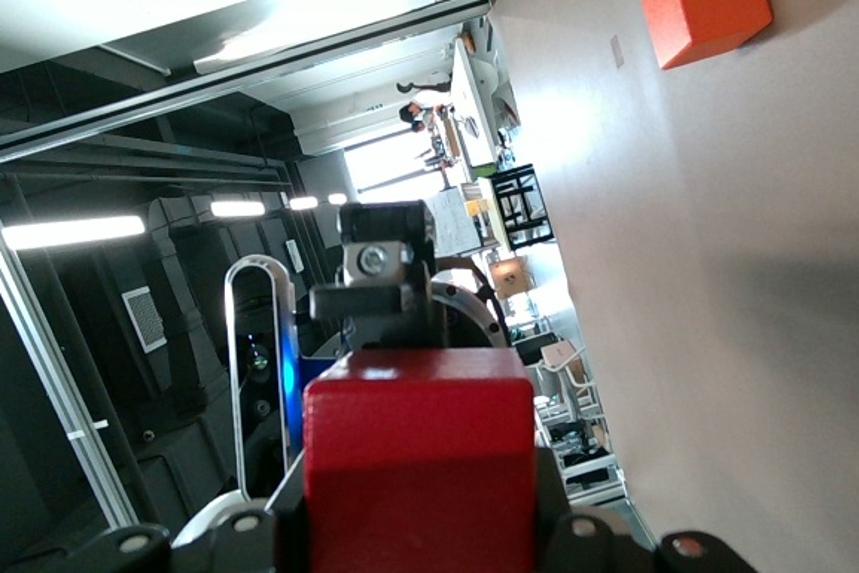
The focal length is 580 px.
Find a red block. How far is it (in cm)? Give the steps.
Pixel: (420, 448)
Endpoints: (305, 480), (533, 476)
Span in the image = √((533 − 305)² + (480 − 476)²) = 228 px
True span ≈ 5.0 cm
Distance from the camera = focal length × true span / span in the image = 580 × 5.0 / 228 = 12.7 cm
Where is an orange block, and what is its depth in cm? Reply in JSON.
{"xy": [704, 3], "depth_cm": 31.3}
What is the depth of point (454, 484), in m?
0.124
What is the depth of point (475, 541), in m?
0.125
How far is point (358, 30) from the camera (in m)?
1.172
